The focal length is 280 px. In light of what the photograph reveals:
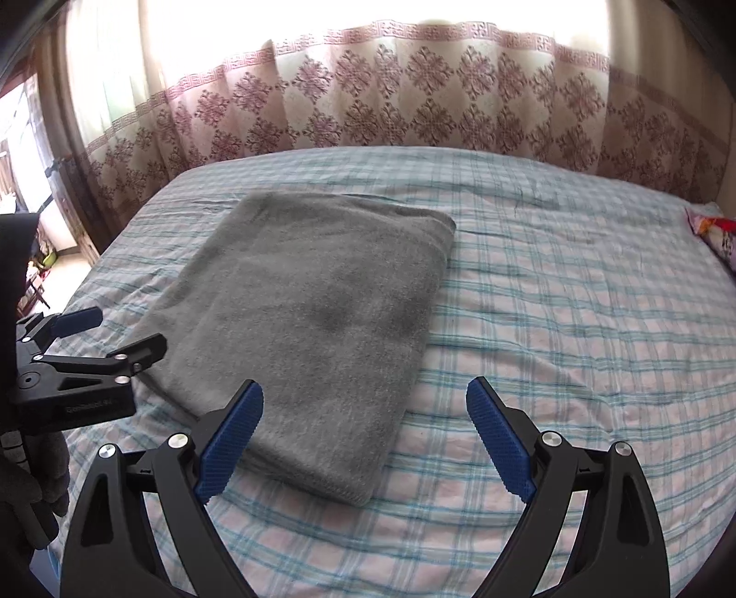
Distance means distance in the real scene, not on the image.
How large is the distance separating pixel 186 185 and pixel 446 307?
0.637 meters

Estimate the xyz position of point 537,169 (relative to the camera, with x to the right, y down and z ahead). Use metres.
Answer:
(0.335, -0.259, 0.430)

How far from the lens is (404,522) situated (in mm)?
133

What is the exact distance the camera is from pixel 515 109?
0.519 meters

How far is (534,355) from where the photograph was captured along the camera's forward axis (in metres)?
0.194

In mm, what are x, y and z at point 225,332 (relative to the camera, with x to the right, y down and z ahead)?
(-106, 22, 195)

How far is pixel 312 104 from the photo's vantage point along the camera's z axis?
600mm

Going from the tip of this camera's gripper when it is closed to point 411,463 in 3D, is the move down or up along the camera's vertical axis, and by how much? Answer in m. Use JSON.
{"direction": "down", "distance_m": 0.067}

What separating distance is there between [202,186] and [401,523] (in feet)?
2.157

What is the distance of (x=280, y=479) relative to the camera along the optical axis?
158 millimetres

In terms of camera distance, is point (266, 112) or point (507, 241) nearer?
point (507, 241)

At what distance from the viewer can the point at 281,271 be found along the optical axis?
0.229m

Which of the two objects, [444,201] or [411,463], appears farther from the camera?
[444,201]

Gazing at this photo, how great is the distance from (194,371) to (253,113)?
31.88 inches

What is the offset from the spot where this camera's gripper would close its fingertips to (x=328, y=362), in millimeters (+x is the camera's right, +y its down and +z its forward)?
(-25, 1, 49)

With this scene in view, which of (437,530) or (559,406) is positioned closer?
(437,530)

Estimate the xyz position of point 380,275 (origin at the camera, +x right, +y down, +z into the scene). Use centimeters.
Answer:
(1.2, -2.1, 21.8)

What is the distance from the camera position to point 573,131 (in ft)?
1.615

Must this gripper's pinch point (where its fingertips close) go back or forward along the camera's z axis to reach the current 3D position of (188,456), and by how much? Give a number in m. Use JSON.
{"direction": "back", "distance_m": 0.070}

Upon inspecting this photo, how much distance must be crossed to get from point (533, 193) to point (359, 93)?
0.545 metres

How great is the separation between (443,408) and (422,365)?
0.122 ft

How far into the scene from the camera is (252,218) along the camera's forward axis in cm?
27.7

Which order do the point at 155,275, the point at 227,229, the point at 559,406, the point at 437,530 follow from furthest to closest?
1. the point at 155,275
2. the point at 227,229
3. the point at 559,406
4. the point at 437,530

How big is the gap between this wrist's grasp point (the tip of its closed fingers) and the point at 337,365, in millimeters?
51

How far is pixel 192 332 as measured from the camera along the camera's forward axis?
19.7 centimetres

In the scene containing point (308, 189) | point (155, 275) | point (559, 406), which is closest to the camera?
point (559, 406)

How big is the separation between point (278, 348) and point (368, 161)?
1.355 ft
